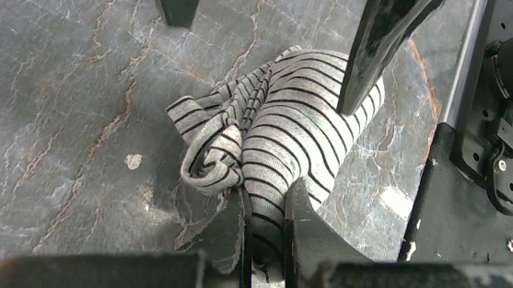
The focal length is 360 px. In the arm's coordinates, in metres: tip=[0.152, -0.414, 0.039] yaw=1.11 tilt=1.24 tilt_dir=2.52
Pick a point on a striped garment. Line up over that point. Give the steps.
Striped garment: pixel (266, 131)
Going straight down, the gripper lands at: (272, 189)
Error right in the image ≈ -0.009 m
Error up in the image ≈ 0.019 m
Image right, in the arm's axes = (cos(yaw), sin(yaw)) = (cos(1.11), sin(1.11)) = (0.445, 0.896)
Image up, in the arm's axes = (-sin(yaw), cos(yaw)) = (-0.896, 0.445)
Move = error right × image right + error up × image up = -0.009 × (0.445, 0.896) + 0.019 × (-0.896, 0.445) = (-0.021, 0.000) m
Target = tip + move = (0.152, -0.414) + (-0.021, 0.000) = (0.131, -0.414) m
Distance to move = √((-0.021)² + 0.000²) = 0.021 m
Lined up before the move (within 0.02 m)? 0.021 ≥ 0.02, so no
